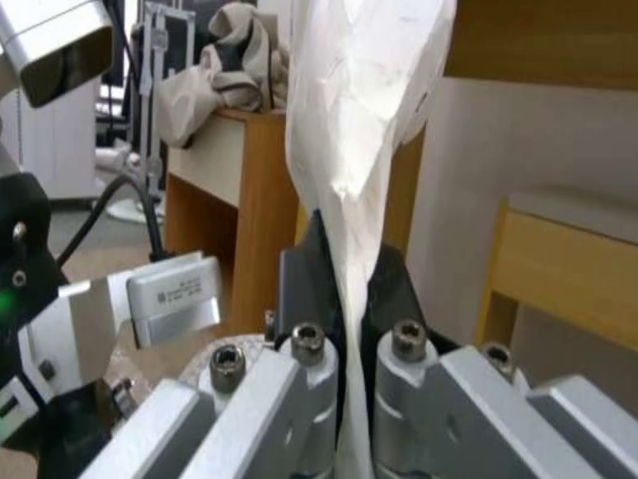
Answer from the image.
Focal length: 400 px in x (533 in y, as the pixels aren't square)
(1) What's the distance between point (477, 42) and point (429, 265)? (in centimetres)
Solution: 46.1
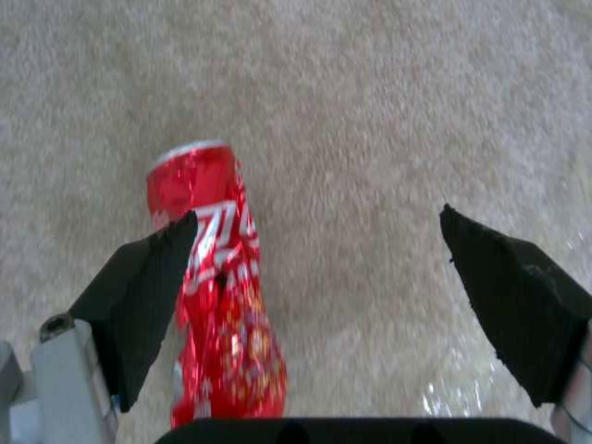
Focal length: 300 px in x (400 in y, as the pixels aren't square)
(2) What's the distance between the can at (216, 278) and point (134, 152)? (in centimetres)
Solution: 10.3
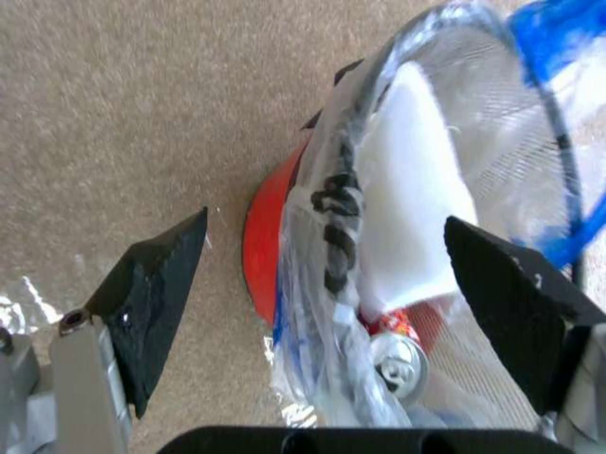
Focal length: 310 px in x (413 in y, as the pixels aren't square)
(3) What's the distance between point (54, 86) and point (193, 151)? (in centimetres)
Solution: 14.3
